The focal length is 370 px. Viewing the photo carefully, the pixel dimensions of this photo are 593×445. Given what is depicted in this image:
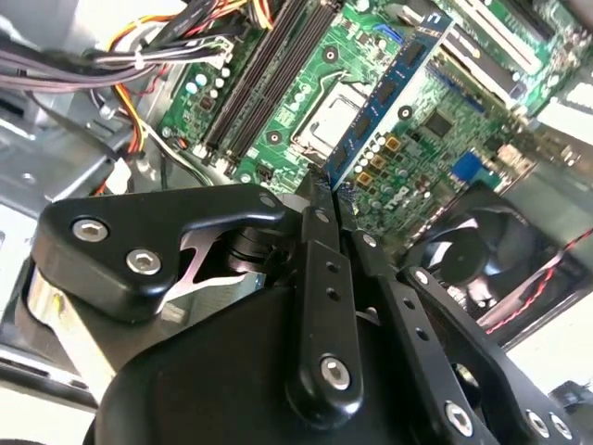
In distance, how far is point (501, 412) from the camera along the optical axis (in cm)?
8.0

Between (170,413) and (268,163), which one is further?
(268,163)

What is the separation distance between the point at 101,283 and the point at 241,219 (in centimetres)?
4.3

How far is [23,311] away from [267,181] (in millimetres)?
244

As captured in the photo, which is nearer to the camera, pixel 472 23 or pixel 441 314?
pixel 441 314

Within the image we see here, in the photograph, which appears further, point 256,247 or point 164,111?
point 164,111

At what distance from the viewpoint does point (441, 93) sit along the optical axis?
283 millimetres

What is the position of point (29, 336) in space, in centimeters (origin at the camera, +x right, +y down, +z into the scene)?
(-5.9, 2.6, 8.1)

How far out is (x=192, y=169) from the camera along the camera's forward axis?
305 millimetres

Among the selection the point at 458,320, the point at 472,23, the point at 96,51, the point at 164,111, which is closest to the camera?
the point at 458,320

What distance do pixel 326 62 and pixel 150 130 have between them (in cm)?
14.0

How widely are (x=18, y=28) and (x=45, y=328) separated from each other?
287mm

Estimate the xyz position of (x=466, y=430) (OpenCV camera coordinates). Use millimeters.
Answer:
(29, 36, 62)

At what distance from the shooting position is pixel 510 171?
0.28 metres

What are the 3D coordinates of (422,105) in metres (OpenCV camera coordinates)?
(0.100, -0.091, 0.288)

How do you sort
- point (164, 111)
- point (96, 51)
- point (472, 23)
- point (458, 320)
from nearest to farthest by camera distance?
point (458, 320) → point (96, 51) → point (472, 23) → point (164, 111)

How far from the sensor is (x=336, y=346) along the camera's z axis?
6.9 cm

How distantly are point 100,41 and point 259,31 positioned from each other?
125 millimetres

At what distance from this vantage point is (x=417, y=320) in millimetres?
86

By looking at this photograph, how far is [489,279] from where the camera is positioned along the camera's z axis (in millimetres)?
223

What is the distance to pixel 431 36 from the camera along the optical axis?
0.458 feet

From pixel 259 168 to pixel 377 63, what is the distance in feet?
0.40

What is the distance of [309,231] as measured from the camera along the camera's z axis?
0.11 m
